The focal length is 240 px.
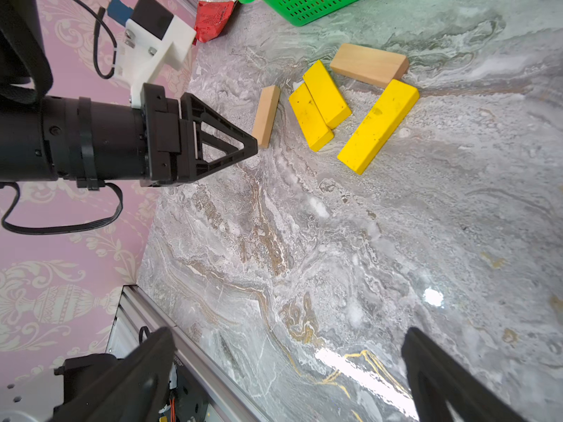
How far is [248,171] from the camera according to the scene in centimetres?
37.7

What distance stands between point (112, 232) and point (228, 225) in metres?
0.38

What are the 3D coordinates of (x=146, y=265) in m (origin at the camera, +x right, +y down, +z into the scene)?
(-0.310, 0.116, 0.552)

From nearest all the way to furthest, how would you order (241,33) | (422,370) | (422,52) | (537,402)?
(422,370) < (537,402) < (422,52) < (241,33)

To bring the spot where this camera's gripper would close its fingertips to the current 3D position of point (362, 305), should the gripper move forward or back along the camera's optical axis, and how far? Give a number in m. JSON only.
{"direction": "forward", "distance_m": 0.132}

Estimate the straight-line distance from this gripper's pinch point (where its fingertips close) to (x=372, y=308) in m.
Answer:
0.15

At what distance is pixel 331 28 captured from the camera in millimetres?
322

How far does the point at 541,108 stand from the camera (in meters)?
0.17

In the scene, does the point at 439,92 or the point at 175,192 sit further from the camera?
the point at 175,192

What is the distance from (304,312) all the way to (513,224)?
0.20 meters

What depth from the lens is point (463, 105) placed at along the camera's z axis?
204 mm

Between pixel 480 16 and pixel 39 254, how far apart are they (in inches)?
30.56

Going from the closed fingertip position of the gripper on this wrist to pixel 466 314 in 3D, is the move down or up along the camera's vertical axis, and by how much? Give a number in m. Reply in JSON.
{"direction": "down", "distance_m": 0.024}

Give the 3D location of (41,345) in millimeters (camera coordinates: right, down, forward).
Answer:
(-514, 268, 519)

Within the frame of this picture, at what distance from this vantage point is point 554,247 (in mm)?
155

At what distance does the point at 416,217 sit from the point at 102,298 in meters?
0.70

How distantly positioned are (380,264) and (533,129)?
14.9cm

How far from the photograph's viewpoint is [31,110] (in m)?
0.15

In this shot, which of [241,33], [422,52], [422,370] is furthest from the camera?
[241,33]

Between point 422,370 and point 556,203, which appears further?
point 556,203

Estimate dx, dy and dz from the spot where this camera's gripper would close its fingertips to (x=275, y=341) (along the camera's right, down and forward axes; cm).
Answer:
(-0.9, 9.5, 18.8)

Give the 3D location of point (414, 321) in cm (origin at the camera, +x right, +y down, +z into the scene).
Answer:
(11.2, 8.6, 19.8)

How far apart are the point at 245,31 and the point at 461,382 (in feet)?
1.87

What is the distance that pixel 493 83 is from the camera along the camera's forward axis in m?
0.19

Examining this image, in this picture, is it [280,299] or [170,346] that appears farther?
[280,299]

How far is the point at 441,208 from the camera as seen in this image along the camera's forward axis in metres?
0.20

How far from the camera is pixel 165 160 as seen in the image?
0.573ft
